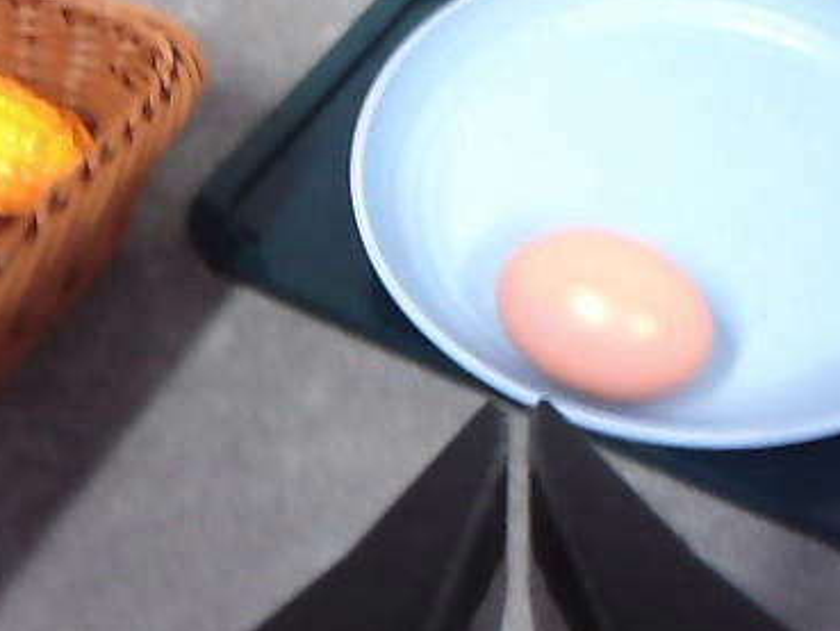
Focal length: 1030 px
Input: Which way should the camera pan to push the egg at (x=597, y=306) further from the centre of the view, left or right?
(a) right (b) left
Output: b
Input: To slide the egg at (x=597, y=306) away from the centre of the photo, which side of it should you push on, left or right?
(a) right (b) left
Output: b
